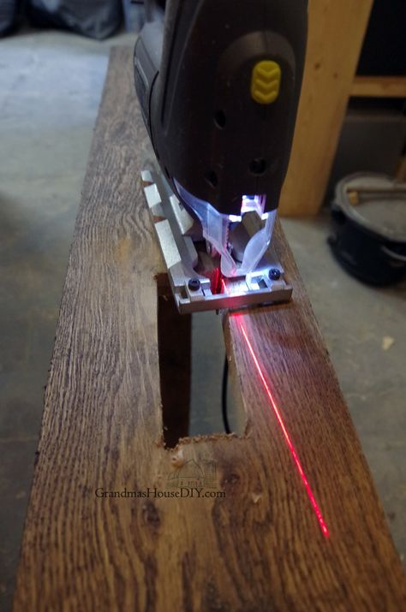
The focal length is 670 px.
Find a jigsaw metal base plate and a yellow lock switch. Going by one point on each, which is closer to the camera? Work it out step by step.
Jigsaw metal base plate: pixel (193, 265), depth ≈ 47.1 cm
Yellow lock switch: pixel (265, 81), depth ≈ 36.0 cm
Comparison: 36.0 < 47.1
Closer: yellow lock switch
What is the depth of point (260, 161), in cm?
38.6
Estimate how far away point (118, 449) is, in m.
0.392
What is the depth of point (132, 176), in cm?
58.0
